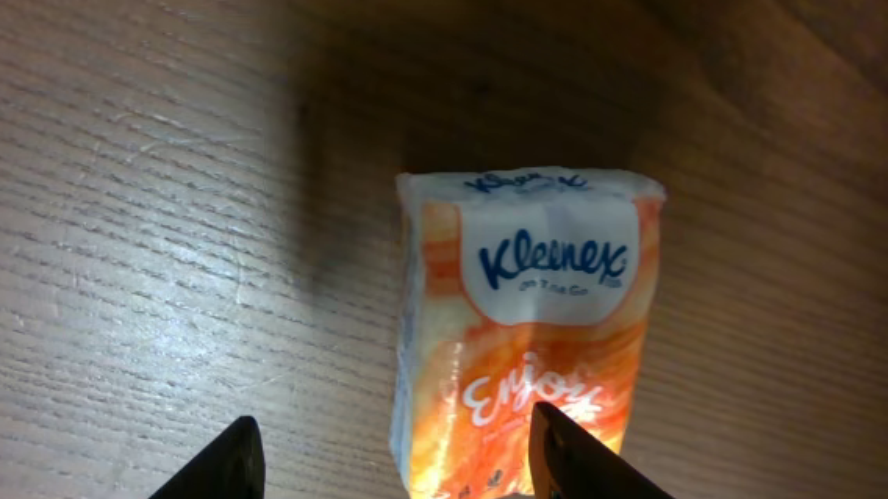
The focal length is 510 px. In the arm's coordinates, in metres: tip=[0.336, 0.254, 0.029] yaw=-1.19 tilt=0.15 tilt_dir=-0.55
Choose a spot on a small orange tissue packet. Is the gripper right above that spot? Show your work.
Small orange tissue packet: at (532, 240)
Spot straight below the gripper: (365, 356)
Gap right in the picture ≈ 0.026 m
Gap up in the picture ≈ 0.040 m
Picture right, in the arm's axes = (cos(yaw), sin(yaw)) = (cos(-1.19), sin(-1.19)) = (0.372, -0.928)
Picture up, in the arm's axes = (-sin(yaw), cos(yaw)) = (0.928, 0.372)
Move = gap right · picture right + gap up · picture up = 0.026 · (0.372, -0.928) + 0.040 · (0.928, 0.372) = (0.047, -0.009) m
New position = tip + move = (0.336, 0.254) + (0.047, -0.009) = (0.383, 0.245) m
Distance to move = √(0.047² + (-0.009)²) = 0.048 m
Lined up (within 0.02 m)? 0.048 ≥ 0.02, so no
